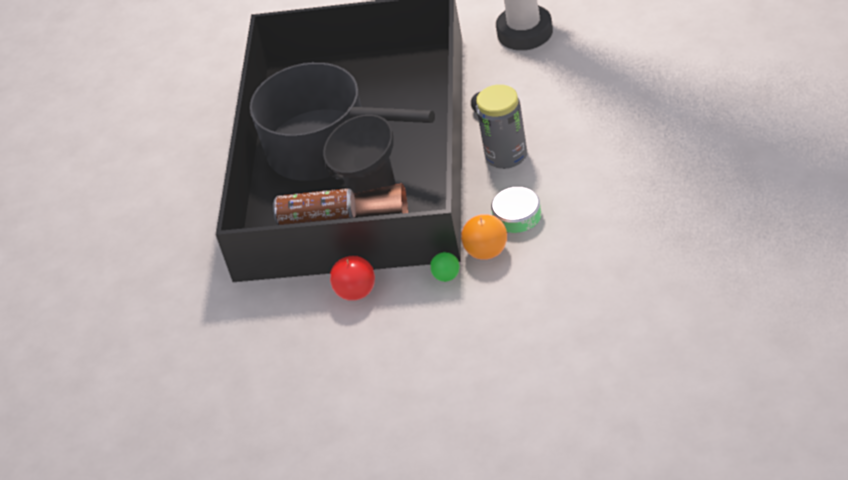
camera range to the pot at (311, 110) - 2.95 m.
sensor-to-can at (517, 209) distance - 2.64 m.
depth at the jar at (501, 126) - 2.69 m.
